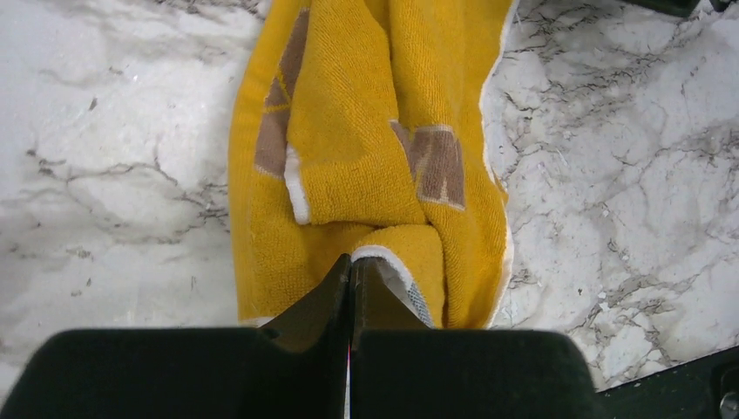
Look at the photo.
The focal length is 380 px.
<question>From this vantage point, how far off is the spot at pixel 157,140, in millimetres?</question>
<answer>196 mm</answer>
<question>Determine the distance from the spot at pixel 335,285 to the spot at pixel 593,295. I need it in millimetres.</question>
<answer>278 mm</answer>
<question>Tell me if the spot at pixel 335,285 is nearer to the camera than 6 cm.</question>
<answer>No</answer>
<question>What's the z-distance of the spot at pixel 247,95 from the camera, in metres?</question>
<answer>0.192 m</answer>
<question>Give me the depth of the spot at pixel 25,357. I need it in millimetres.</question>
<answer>185 mm</answer>
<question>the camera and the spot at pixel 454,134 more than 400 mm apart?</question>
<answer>No</answer>
